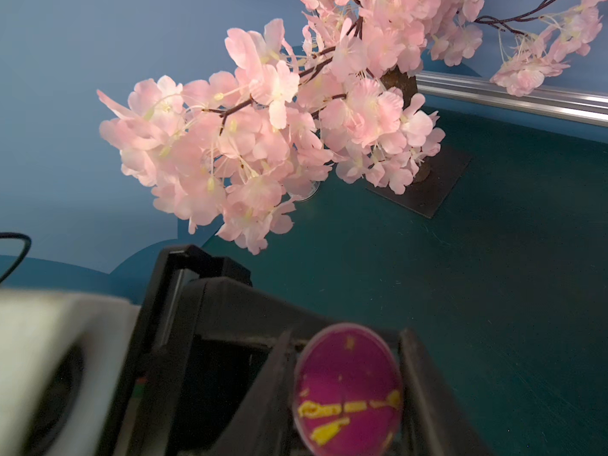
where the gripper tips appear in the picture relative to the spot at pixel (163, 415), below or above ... above
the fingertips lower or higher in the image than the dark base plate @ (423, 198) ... lower
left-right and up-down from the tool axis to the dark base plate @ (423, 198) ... right by 0.136 meters, down by 0.149 meters
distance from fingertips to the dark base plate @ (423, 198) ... 0.426 meters
